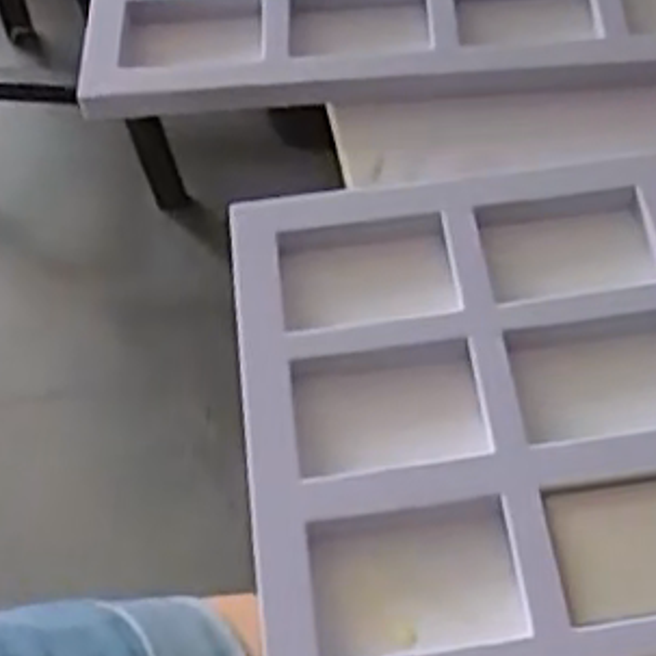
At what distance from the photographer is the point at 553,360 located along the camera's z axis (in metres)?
0.371

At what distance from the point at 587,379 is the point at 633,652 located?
8.4 cm

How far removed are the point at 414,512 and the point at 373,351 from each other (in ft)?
0.175

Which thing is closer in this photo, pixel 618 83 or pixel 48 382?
pixel 618 83

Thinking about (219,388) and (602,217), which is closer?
(602,217)

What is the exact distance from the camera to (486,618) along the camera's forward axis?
1.064ft

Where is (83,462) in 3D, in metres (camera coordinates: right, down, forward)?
(-0.254, 0.138, 1.306)

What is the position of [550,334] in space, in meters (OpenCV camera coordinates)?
(0.068, 0.002, 0.374)

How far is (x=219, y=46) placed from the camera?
0.481 meters

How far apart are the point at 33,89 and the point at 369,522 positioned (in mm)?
1099

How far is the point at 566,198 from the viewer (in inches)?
15.89

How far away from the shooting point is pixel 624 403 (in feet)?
1.169

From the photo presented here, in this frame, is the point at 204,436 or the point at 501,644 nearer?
the point at 501,644

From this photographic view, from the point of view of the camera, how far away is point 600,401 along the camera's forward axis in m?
0.359

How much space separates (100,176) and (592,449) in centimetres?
118.3

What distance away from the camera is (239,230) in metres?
0.394

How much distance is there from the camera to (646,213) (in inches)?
15.68

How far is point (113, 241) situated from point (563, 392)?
46.31 inches

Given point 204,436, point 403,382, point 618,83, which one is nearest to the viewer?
point 403,382

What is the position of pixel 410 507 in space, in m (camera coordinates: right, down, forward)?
(0.023, 0.049, 0.344)

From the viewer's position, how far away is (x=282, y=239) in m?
0.401

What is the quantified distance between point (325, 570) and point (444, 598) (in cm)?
3.3

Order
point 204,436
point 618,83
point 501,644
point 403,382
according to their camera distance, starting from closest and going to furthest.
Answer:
point 501,644, point 403,382, point 618,83, point 204,436
